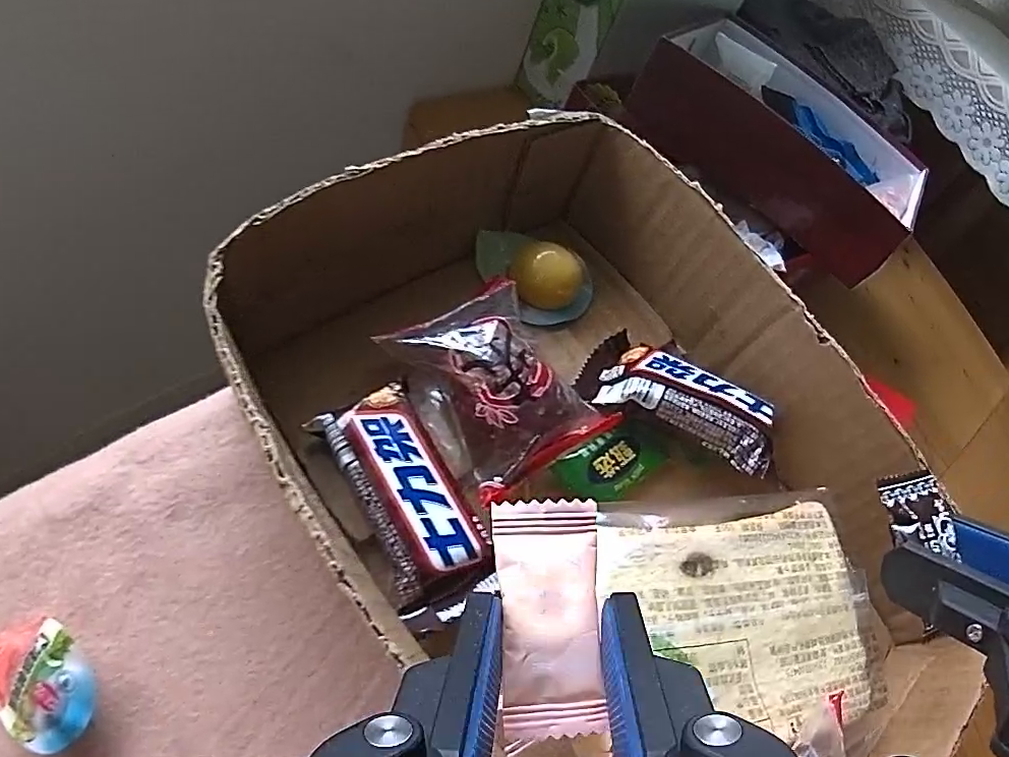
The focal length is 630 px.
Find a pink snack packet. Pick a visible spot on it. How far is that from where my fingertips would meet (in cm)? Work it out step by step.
Where the fingertips would meet: at (550, 614), depth ~ 13.1 cm
Pink snack packet: at (543, 538), depth ~ 12.9 cm
Forward = object depth - fingertip depth = 12.9 - 13.1 = -0.2 cm
Right of the fingertips ~ -0.1 cm
Down from the fingertips ~ -1.7 cm
Total distance = sqrt(forward**2 + right**2 + down**2) = sqrt((-0.2)**2 + (-0.1)**2 + (-1.7)**2) = 1.7 cm
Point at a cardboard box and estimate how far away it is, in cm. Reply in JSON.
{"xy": [702, 120], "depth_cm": 54.8}
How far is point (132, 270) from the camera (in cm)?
58.7
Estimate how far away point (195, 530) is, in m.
0.179
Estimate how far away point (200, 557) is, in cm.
17.7
